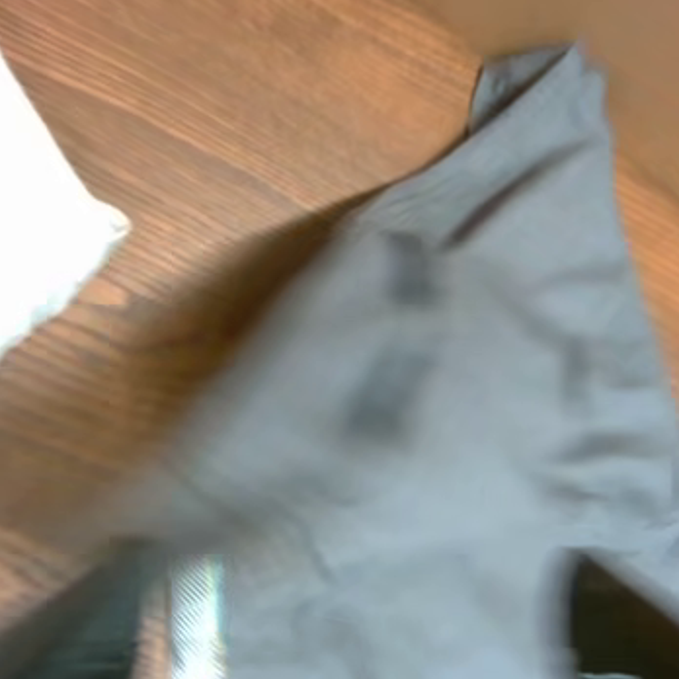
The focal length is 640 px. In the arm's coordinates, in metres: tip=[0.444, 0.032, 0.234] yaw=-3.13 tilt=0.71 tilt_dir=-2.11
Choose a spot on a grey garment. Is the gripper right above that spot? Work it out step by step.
Grey garment: pixel (434, 439)
Where the gripper would land: (159, 468)
Error right in the image ≈ 0.155 m
Error up in the image ≈ 0.014 m
Image right, in the arm's axes = (cos(yaw), sin(yaw)) = (cos(-3.13), sin(-3.13)) = (-1.000, -0.012)
Image up, in the arm's axes = (-sin(yaw), cos(yaw)) = (0.012, -1.000)
Move = error right × image right + error up × image up = 0.155 × (-1.000, -0.012) + 0.014 × (0.012, -1.000) = (-0.155, -0.016) m
New position = tip + move = (0.444, 0.032) + (-0.155, -0.016) = (0.289, 0.016) m
Distance to move = √((-0.155)² + (-0.016)²) = 0.156 m
Lined up (within 0.02 m)? 0.156 ≥ 0.02, so no
